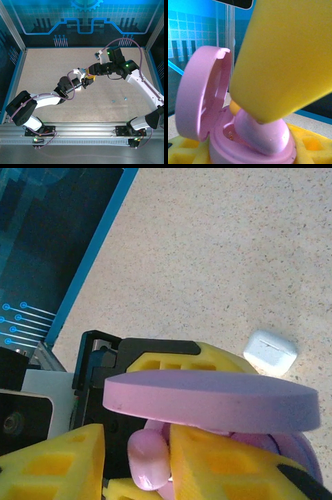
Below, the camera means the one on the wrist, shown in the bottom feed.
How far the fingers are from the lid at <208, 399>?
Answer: It's 1.7 in.
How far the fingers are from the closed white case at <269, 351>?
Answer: It's 11.4 in.
